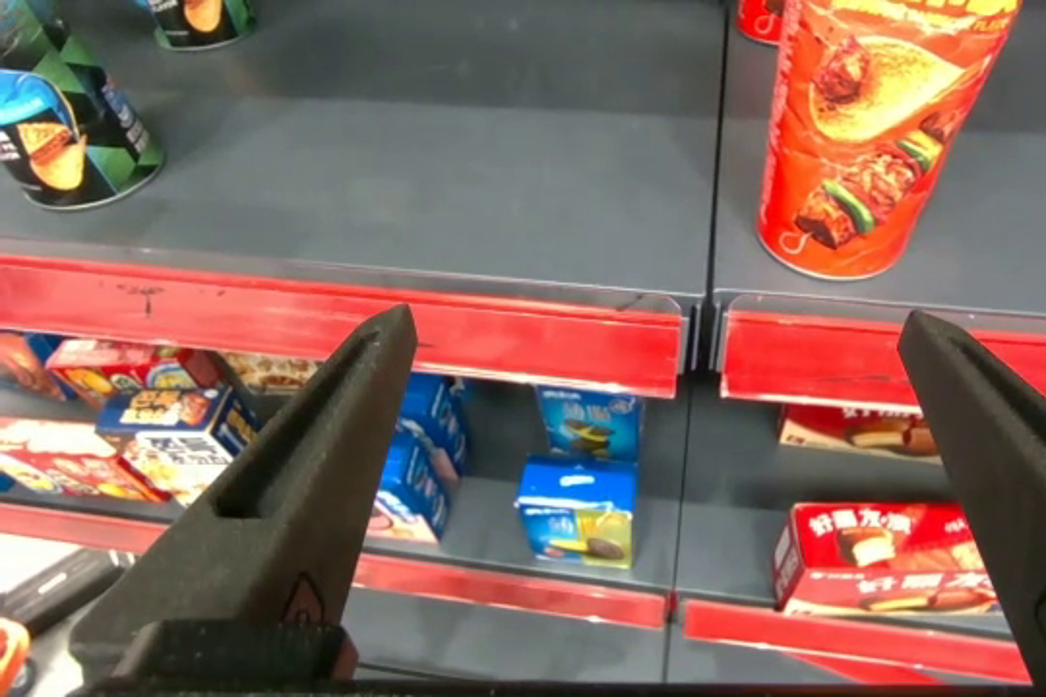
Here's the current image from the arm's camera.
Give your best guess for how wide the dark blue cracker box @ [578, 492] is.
Roughly 90 millimeters

